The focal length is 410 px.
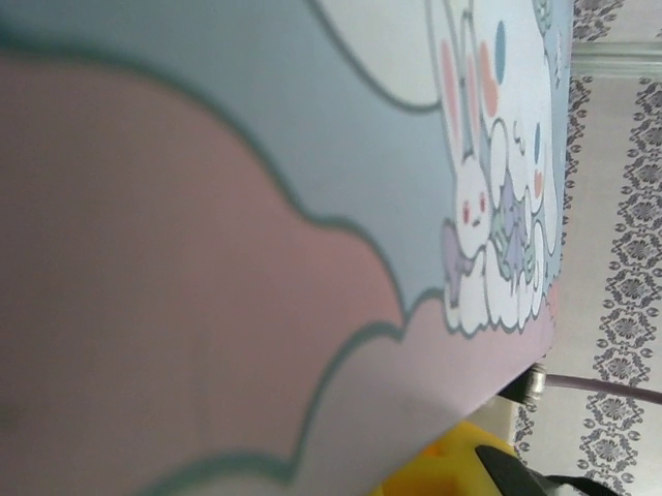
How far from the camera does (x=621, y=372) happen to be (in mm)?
589

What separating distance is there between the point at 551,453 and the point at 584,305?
8.95 inches

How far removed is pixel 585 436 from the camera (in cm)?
59.1

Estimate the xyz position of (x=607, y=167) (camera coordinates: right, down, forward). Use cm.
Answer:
(44.7, -13.2, 63.4)

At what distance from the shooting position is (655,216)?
604 millimetres

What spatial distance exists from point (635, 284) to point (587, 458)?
0.870ft

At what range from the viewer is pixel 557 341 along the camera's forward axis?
62.2cm

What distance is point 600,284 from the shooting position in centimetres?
61.4

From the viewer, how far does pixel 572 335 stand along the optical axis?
0.616 meters

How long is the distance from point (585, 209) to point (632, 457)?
1.197 ft

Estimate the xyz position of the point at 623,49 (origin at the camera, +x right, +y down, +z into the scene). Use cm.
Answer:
(46.7, -31.6, 62.8)

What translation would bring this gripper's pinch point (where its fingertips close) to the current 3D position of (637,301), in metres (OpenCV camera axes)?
(0.463, 0.040, 0.501)

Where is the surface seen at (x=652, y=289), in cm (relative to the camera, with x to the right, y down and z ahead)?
(48.3, 5.7, 59.2)

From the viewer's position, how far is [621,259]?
2.001ft

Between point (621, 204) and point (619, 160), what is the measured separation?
0.230 feet

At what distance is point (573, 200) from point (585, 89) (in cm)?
18.9

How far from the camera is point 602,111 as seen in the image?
0.648 metres

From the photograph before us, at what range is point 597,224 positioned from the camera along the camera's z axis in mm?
627

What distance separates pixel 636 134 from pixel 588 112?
0.078 metres
